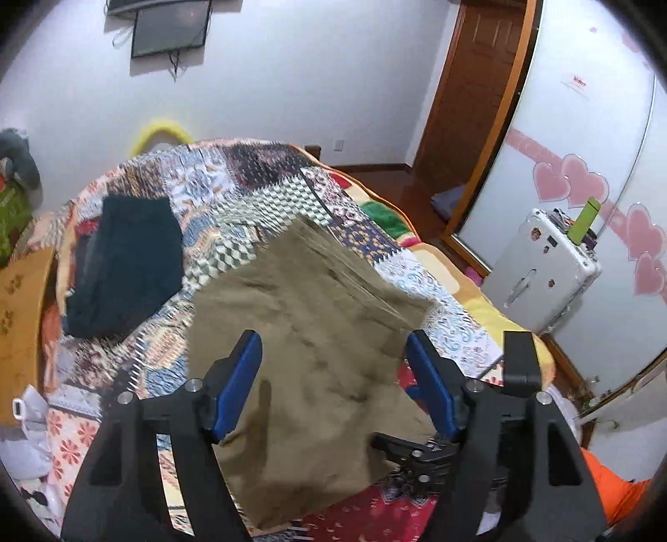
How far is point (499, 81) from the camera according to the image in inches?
48.94

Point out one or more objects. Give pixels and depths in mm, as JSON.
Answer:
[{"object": "dark folded garment", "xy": [124, 267], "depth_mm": 348}]

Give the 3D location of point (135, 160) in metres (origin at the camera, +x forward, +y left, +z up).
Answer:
(0.554, 0.611, 0.331)

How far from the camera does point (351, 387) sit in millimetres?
228

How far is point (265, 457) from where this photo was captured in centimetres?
15.0

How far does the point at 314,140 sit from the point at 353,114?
37.0cm

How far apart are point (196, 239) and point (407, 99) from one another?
216.2 centimetres

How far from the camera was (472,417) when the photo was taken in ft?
0.189

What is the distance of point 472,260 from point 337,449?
1482 millimetres

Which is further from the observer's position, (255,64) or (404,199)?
(404,199)

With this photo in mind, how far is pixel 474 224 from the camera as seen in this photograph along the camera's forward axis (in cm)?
134.3

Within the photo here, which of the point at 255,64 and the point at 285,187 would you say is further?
the point at 255,64

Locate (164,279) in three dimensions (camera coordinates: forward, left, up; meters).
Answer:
(0.355, 0.280, -0.018)

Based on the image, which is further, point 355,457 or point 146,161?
point 146,161

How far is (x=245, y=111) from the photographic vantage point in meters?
1.259

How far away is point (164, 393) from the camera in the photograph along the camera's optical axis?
0.197 metres

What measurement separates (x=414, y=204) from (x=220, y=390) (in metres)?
2.004

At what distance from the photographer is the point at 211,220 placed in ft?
1.542
